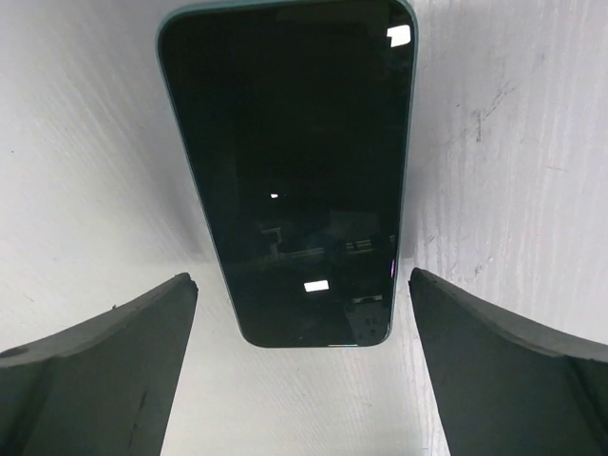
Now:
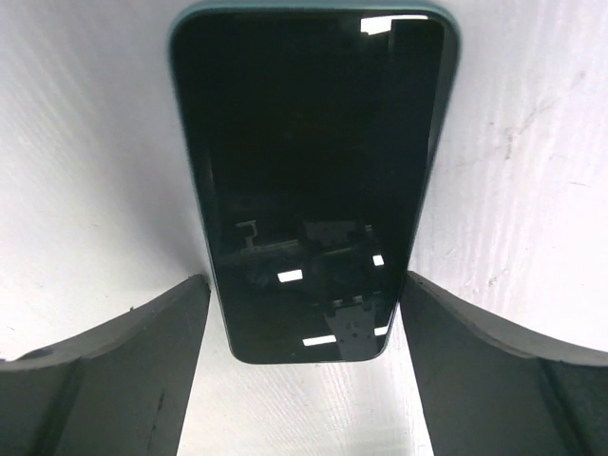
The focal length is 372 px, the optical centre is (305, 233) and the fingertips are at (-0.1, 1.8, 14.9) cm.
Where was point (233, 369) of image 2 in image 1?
[231, 352]
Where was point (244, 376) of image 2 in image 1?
[243, 361]
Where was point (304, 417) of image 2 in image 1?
[302, 408]
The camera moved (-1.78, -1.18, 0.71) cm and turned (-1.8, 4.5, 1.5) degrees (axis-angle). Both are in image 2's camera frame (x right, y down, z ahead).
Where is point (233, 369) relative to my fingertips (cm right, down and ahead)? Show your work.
In image 1: (231, 352)
Lens distortion: small
Corrected for the turn = (231, 352) rotated by (1.8, -4.5, -1.5) degrees = (204, 344)
Shift in x = 204 − 233 = -29 px
Pixels from centre = 204 − 305 = -101 px
Depth = (focal length × move right − pixels from centre × move ahead) ÷ shift = (372 × (-1.78) − (-101) × 0.71) ÷ (-29) = (-662.16 − (-71.71)) ÷ (-29) = -590.45 ÷ (-29) = 20.4 cm
Right of the camera = (x − centre x) × depth ÷ focal length = (233 − 305) × 20.4 ÷ 372 = -3.9 cm
Down from the camera = (y − centre y) × depth ÷ focal length = (369 − 233) × 20.4 ÷ 372 = 7.5 cm
From the fingertips = (right, down, depth) − fingertips = (-3.9, 7.5, 20.4) − (-0.1, 1.8, 14.9) = (-3.8, 5.7, 5.5) cm
Would closing now pinch that exact spot? no
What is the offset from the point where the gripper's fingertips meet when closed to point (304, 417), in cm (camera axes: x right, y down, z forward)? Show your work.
In image 1: (302, 408)
Lens distortion: small
Corrected for the turn = (302, 408) rotated by (1.8, -4.5, -1.5) degrees = (277, 395)
Shift in x = 277 − 304 = -27 px
Pixels from centre = 277 − 305 = -28 px
Depth = (focal length × move right − pixels from centre × move ahead) ÷ shift = (372 × (-1.78) − (-28) × 0.71) ÷ (-27) = (-662.16 − (-19.88)) ÷ (-27) = -642.28 ÷ (-27) = 23.8 cm
Right of the camera = (x − centre x) × depth ÷ focal length = (304 − 305) × 23.8 ÷ 372 = -0.1 cm
Down from the camera = (y − centre y) × depth ÷ focal length = (417 − 233) × 23.8 ÷ 372 = 11.8 cm
From the fingertips = (right, down, depth) − fingertips = (-0.1, 11.8, 23.8) − (-0.1, 1.8, 14.9) = (0.0, 10.0, 8.9) cm
Would closing now pinch that exact spot? no
